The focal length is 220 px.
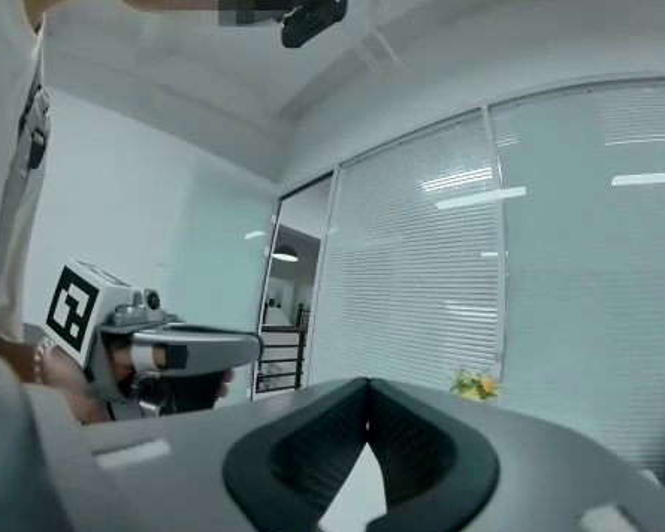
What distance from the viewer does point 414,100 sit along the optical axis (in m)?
1.27

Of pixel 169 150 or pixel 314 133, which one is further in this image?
pixel 314 133

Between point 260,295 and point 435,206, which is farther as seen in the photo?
point 260,295

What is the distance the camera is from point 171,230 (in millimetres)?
1745

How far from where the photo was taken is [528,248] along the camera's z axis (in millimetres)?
653

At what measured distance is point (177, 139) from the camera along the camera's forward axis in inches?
70.61

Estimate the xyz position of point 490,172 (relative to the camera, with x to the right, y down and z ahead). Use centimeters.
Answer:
(70.7, -43.5, 83.1)

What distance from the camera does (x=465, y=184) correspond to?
0.92 meters

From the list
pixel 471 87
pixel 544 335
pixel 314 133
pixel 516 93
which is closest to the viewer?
pixel 544 335

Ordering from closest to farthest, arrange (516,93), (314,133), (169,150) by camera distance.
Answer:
(516,93) → (169,150) → (314,133)

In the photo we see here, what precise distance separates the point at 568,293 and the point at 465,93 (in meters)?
1.21

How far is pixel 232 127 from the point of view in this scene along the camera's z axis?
220.4 cm

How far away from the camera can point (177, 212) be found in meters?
1.78

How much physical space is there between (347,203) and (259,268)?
1153 mm

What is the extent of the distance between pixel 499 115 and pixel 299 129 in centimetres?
235.4

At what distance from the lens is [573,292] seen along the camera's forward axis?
1.644 feet

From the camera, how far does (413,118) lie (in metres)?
1.24

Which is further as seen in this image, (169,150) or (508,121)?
(169,150)

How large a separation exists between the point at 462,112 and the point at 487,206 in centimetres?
61.5

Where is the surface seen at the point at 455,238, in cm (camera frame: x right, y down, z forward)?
(54.0, -12.6, 90.3)

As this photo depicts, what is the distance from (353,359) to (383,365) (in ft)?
0.65

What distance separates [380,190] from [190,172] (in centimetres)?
172.9

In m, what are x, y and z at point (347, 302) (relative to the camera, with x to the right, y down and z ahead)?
(0.084, 0.212, 1.294)
